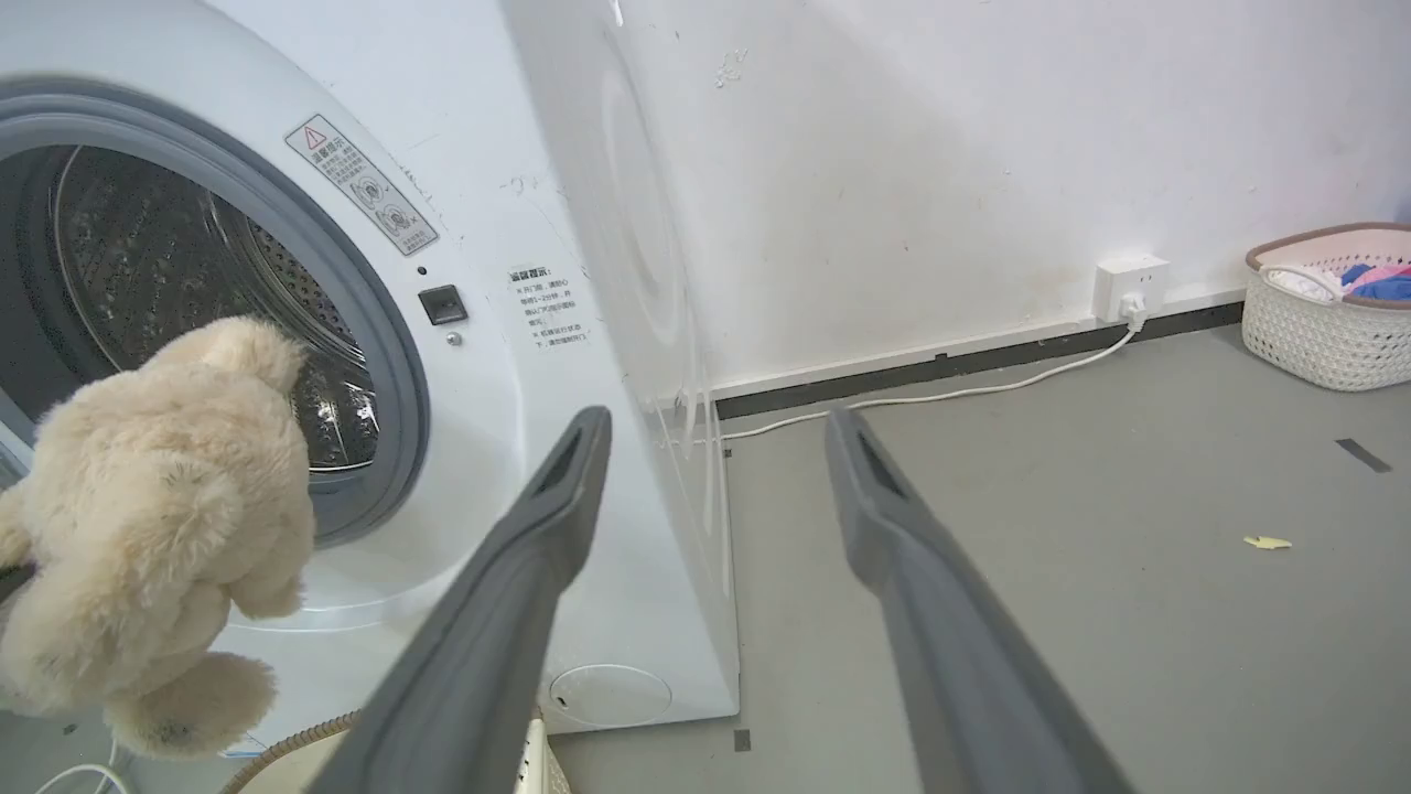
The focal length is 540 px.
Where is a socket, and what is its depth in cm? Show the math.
Pixel: (1133, 274)
Opposite edges: (1095, 288), (1165, 288)
Size in pixels = 1165 - 1095 = 70 px
Real size ~ 11.1 cm
Depth = focal length * real size / size in pixels = 540 * 11.1 / 70 = 85.6 cm
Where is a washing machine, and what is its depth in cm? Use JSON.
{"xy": [355, 169], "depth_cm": 28.2}
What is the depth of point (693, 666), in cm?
48.6
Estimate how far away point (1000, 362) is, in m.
0.93
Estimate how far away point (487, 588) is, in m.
0.07
